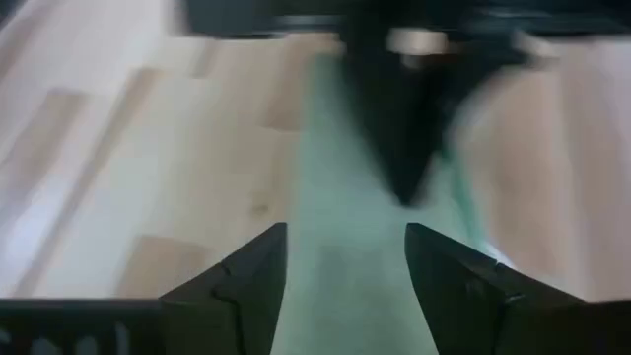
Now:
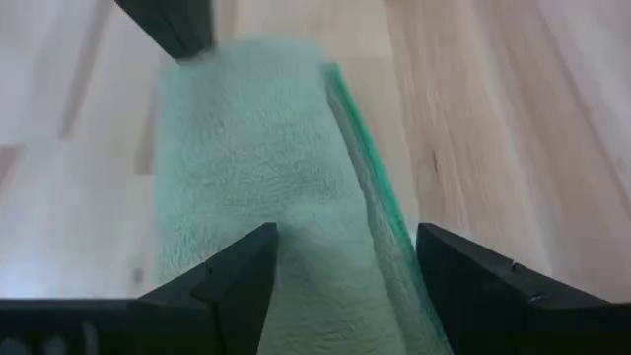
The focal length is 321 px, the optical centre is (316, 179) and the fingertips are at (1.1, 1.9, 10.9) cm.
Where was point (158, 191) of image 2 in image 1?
[287, 147]
